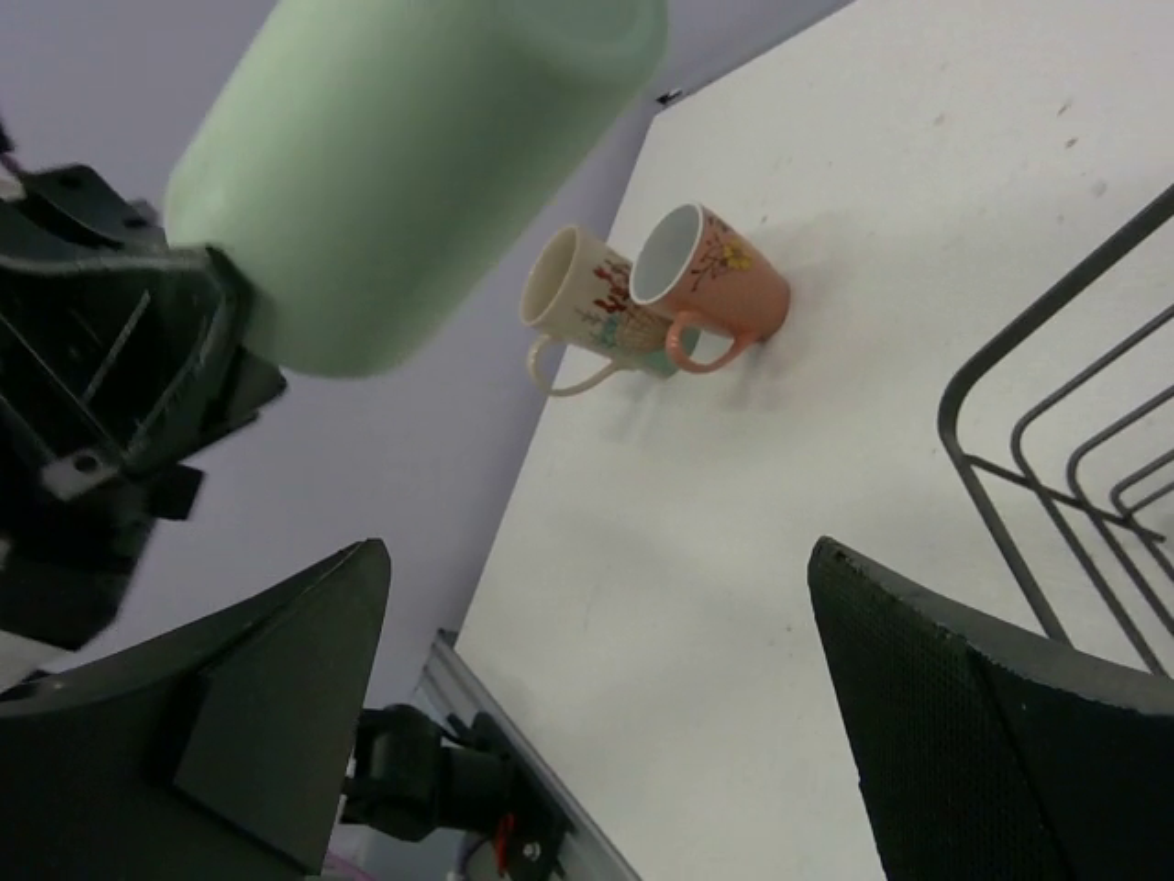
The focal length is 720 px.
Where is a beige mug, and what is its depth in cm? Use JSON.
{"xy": [576, 301], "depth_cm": 57.5}
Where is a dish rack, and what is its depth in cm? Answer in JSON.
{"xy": [1119, 540], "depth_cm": 30.0}
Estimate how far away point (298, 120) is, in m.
0.155
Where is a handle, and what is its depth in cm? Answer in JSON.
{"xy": [543, 340], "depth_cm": 61.1}
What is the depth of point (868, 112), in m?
0.543
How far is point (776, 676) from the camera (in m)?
0.429
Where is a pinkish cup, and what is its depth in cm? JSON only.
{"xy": [699, 274], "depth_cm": 48.8}
